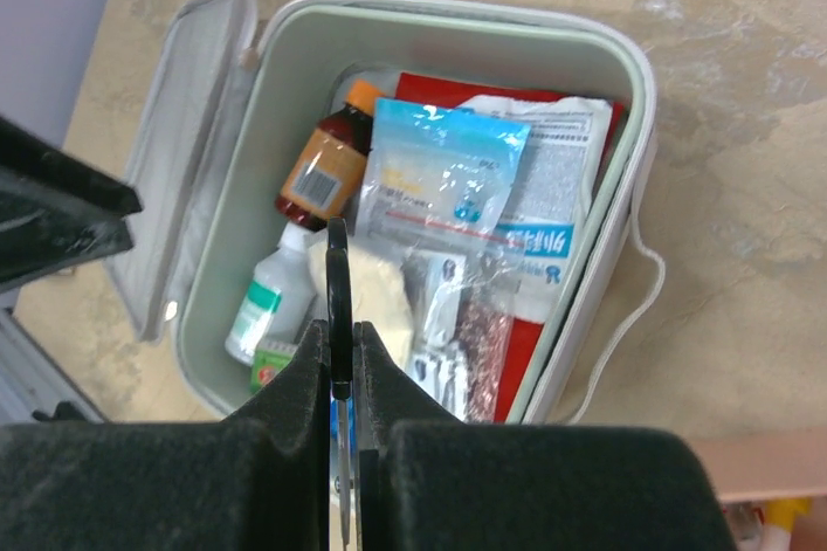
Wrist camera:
Would the brown bottle seen at (x=323, y=183) make it through a 2 centimetres-wide passage? Reply YES or NO.
NO
How far is the white bottle seen at (x=282, y=288) from where the picture was taken?
I'd estimate 33.6 centimetres.
The brown bottle seen at (x=323, y=183) length?
9.8 centimetres.
Depth of the brown bottle seen at (x=323, y=183) from the viewer?
I'd estimate 32.3 centimetres.
